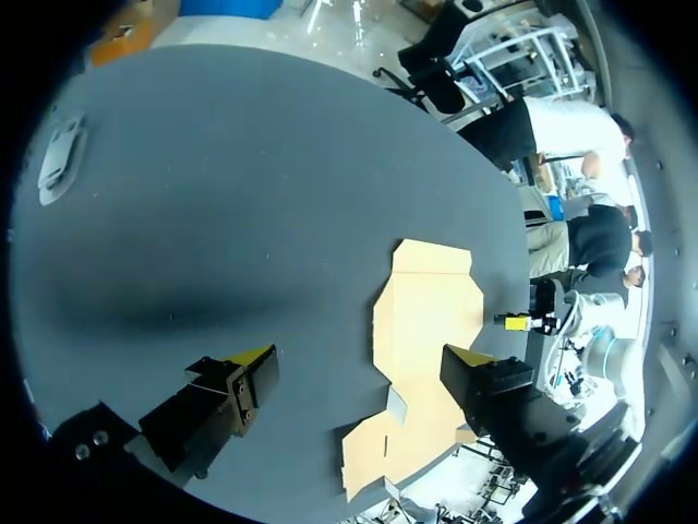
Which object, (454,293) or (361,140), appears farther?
(454,293)

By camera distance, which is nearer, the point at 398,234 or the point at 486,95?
the point at 398,234

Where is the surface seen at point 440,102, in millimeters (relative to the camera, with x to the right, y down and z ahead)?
(516, -1074, 1116)

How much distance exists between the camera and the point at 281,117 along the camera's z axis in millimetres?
198

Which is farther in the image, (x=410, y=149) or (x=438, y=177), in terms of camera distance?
(x=438, y=177)

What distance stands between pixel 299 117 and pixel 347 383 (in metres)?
0.30

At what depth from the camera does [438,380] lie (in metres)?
0.32

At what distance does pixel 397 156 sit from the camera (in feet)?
0.95

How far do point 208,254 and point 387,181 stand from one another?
0.724ft

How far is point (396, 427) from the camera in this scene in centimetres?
26.6

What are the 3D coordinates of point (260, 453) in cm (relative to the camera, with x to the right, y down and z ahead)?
(-10.2, 18.9, 16.3)

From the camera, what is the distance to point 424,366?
297mm

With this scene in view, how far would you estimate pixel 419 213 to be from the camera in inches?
12.05

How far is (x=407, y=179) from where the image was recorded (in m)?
0.30

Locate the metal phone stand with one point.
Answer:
(61, 159)

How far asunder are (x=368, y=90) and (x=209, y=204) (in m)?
0.28

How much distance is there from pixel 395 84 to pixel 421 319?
1898mm

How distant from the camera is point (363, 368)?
24.0 cm
